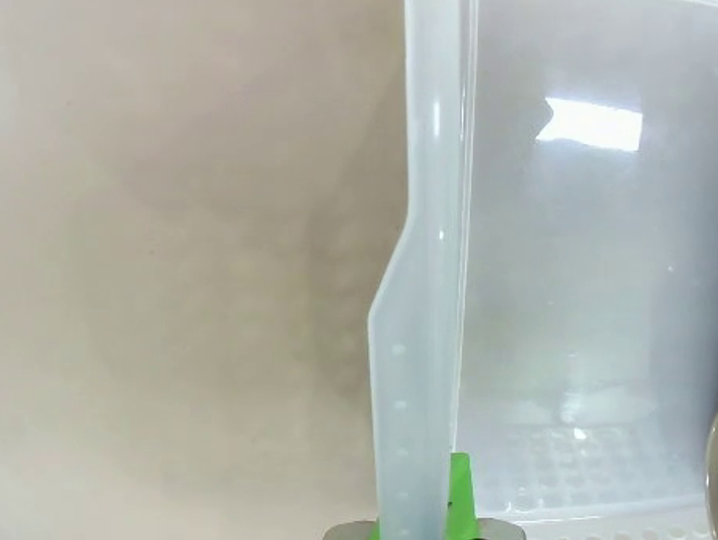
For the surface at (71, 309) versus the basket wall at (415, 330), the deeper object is the surface at (71, 309).
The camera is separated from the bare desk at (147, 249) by 0.166 m.
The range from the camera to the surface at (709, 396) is 0.171 m.
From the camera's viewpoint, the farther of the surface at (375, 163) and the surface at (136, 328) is the surface at (136, 328).
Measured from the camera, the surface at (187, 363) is 0.183 m away.
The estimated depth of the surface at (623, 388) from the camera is 0.171 m.
